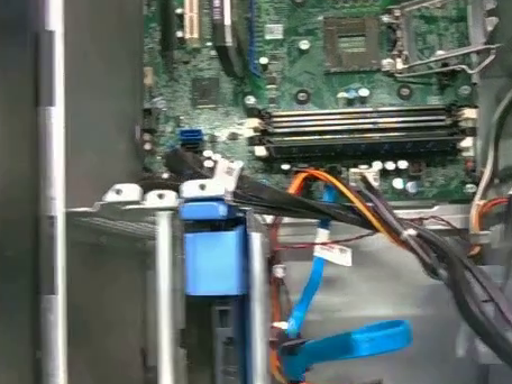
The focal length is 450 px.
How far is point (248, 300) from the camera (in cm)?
19.4
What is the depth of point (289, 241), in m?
0.337
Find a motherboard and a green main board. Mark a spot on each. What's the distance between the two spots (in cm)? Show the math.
Motherboard: pixel (281, 76), depth ≈ 32.9 cm
Green main board: pixel (191, 93), depth ≈ 33.1 cm
Difference in the image plane ≈ 6.8 cm
Depth difference = 33.1 − 32.9 = 0.2 cm
Straight-line distance = √(difference in the image plane² + depth difference²) = √(6.8² + 0.2²) = 6.8 cm
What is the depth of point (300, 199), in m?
0.260
